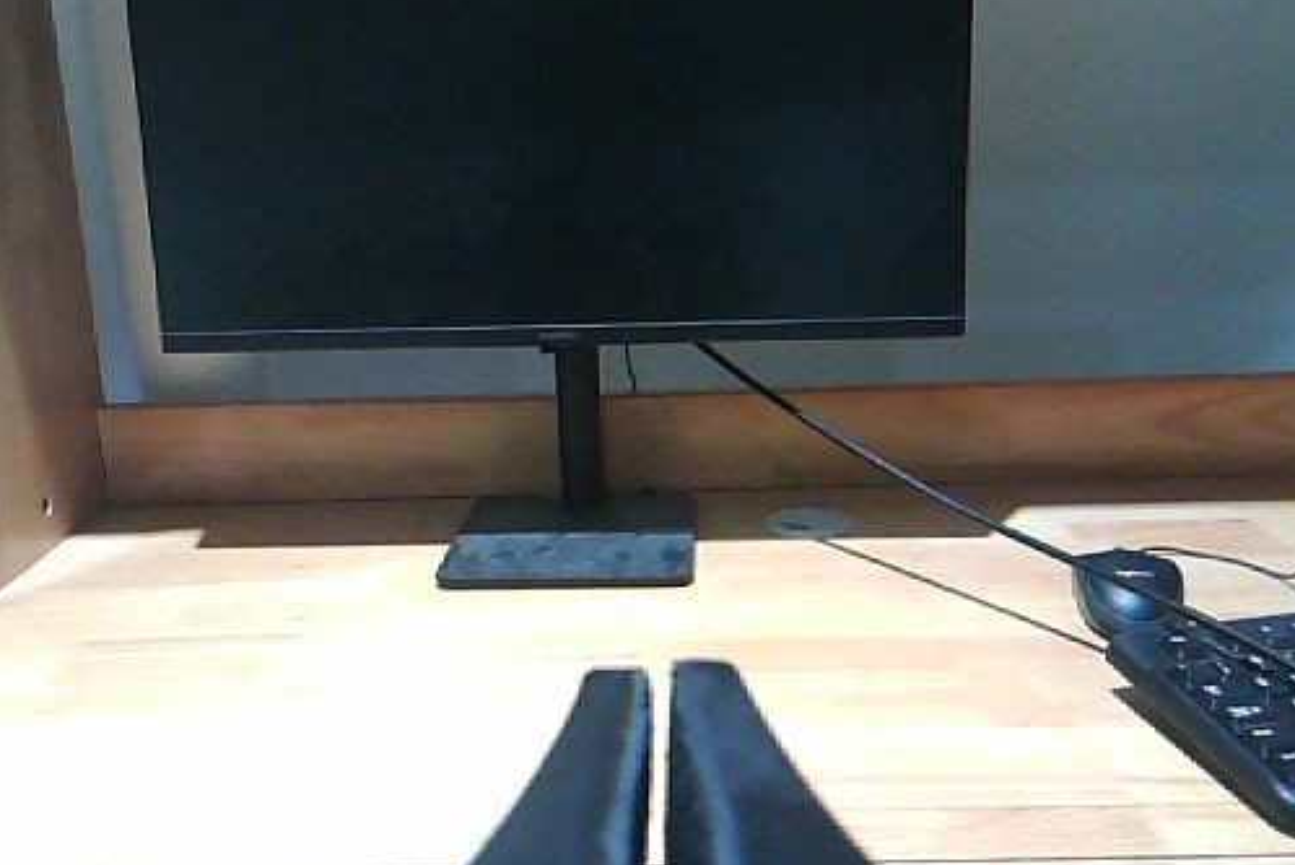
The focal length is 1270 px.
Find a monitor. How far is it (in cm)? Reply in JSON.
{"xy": [538, 87], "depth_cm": 84.4}
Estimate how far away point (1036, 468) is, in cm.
106.5
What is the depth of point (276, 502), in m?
1.025
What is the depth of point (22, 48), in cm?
91.0
